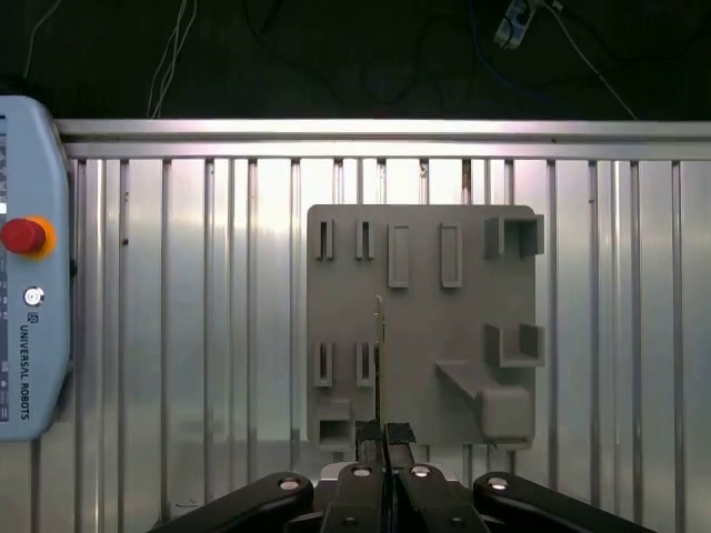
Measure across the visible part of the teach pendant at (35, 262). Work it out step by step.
True size ≈ 28.9 cm
Endpoints: (35, 100), (35, 438)
Size in pixels = 438 - 100 = 338 px
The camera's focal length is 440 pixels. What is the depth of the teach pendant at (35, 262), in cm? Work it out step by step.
Depth = focal length · true size / size in pixels = 440 · 28.9 / 338 = 37.6 cm
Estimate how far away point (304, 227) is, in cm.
40.7
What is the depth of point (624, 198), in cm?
41.1
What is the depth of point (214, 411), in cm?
40.3
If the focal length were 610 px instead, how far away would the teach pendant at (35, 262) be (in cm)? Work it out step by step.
Depth = focal length · true size / size in pixels = 610 · 28.9 / 338 = 52.2 cm
